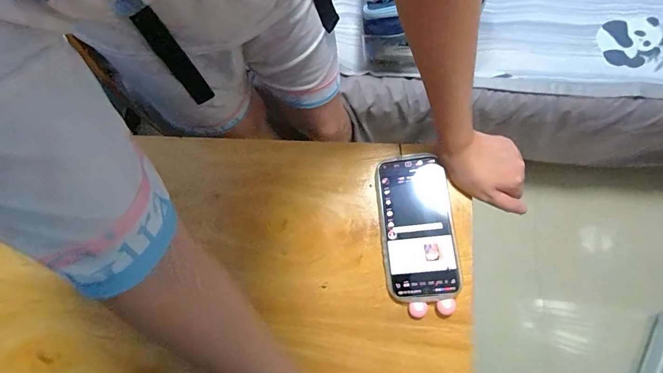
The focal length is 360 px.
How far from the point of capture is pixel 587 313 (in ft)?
4.797

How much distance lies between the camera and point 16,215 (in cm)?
19.1

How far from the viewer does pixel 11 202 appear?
184 mm

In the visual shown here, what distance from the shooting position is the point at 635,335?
1318mm

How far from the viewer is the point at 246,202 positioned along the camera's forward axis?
46.0 cm

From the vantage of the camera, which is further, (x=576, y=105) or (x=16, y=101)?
(x=576, y=105)

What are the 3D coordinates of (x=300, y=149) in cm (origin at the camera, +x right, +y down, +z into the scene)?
(-4.0, -4.9, 47.0)

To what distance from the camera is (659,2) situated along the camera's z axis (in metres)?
0.870

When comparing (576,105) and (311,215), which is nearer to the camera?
(311,215)

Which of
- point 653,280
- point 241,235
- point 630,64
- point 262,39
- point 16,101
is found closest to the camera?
point 16,101

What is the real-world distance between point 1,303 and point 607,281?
1876mm

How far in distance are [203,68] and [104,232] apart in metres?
0.390

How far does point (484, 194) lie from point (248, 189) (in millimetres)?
290

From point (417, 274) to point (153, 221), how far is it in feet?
0.915

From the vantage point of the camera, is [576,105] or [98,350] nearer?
[98,350]

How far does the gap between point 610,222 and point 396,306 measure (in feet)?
5.135

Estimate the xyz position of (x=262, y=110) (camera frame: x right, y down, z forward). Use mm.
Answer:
(-162, -179, 845)

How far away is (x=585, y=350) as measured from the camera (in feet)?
4.650

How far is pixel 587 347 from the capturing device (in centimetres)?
141.8

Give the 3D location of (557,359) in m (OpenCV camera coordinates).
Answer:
(0.932, 0.716, 1.456)

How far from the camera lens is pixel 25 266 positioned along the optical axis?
18.95 inches

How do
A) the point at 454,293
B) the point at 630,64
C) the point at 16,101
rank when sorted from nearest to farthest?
the point at 16,101 → the point at 454,293 → the point at 630,64

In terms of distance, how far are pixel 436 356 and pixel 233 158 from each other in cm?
34.3
